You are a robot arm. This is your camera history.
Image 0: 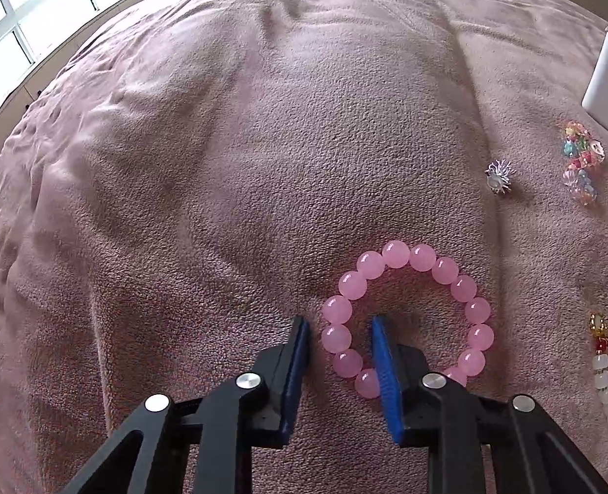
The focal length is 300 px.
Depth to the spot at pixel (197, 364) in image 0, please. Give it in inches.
The camera sees the spot at pixel (197, 364) in image 0 at a depth of 4.6 inches.
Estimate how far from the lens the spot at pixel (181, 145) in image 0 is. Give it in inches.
The estimated depth of the spot at pixel (181, 145) in image 0 from the camera is 7.0 inches.
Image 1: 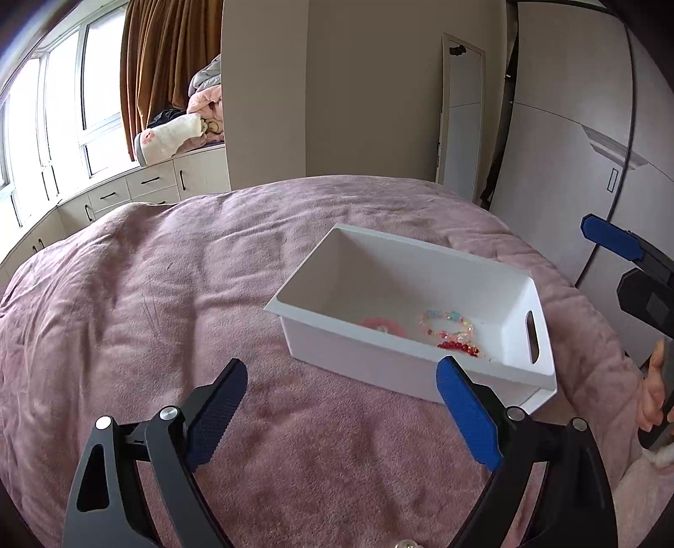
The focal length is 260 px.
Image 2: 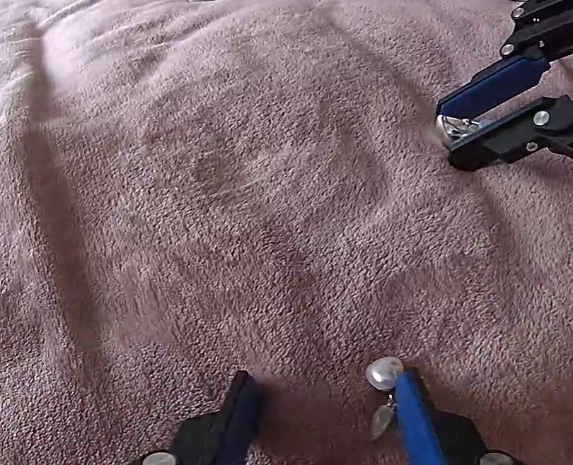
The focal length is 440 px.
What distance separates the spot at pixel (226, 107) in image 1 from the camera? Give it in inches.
From the lens, the spot at pixel (226, 107) in image 1 is about 33.3 inches away.
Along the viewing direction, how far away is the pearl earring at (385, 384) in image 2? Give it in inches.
The scene depth at the pearl earring at (385, 384) in image 2 is 4.5 inches.
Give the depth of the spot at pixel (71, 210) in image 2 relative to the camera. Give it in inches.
The depth of the spot at pixel (71, 210) in image 2 is 6.7 inches.
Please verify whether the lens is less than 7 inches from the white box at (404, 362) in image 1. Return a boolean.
false
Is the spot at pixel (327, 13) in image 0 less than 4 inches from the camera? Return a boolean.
false
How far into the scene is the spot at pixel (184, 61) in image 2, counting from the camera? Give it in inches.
From the lens, the spot at pixel (184, 61) in image 2 is about 9.3 inches away.
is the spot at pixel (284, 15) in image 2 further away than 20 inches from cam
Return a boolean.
false
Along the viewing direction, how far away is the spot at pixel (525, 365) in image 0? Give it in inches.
The spot at pixel (525, 365) in image 0 is at a depth of 4.0 inches.
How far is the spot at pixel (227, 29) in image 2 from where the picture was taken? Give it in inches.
The range from the camera to the spot at pixel (227, 29) in image 2 is 10.1 inches.
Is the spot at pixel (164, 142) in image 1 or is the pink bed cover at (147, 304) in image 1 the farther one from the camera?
Of the spot at pixel (164, 142) in image 1 and the pink bed cover at (147, 304) in image 1, the more remote from the camera is the spot at pixel (164, 142) in image 1.
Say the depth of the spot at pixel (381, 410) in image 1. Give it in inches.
The image puts the spot at pixel (381, 410) in image 1 at a depth of 10.0 inches.
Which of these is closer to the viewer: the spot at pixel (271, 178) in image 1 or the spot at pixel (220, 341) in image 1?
Measured from the camera, the closer of the spot at pixel (271, 178) in image 1 and the spot at pixel (220, 341) in image 1 is the spot at pixel (220, 341) in image 1.
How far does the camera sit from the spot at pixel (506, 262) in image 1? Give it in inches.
The distance from the camera to the spot at pixel (506, 262) in image 1 is 17.4 inches.
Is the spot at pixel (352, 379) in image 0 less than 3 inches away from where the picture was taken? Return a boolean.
false
